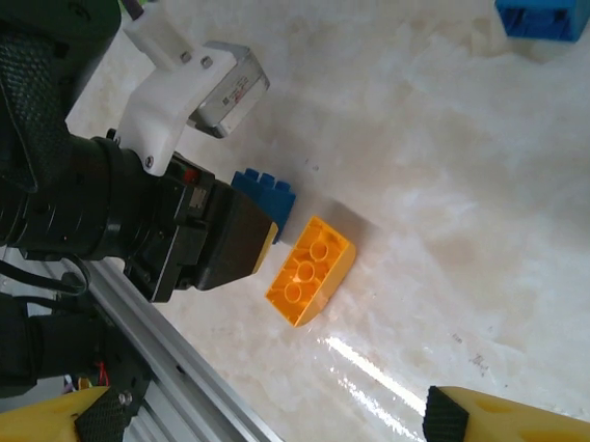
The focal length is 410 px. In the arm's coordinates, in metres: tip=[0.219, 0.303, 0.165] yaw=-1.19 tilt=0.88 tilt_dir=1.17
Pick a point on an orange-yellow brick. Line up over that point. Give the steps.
Orange-yellow brick: pixel (309, 272)
Where the gripper would land: (466, 348)
Offset right in the image ~ -0.086 m
Offset up in the image ~ 0.043 m
Image right, in the arm's axes = (cos(yaw), sin(yaw)) = (cos(-1.19), sin(-1.19)) = (0.372, -0.928)
Image up, in the arm's axes = (-sin(yaw), cos(yaw)) = (0.928, 0.372)
Move = offset right * image right + offset up * image up = -0.086 * (0.372, -0.928) + 0.043 * (0.928, 0.372) = (0.008, 0.096) m
New position = tip + move = (0.219, 0.303) + (0.008, 0.096) = (0.227, 0.399) m
Distance to move = sqrt(0.008**2 + 0.096**2) = 0.096 m
Lined up already (within 0.02 m)? 0.096 >= 0.02, so no
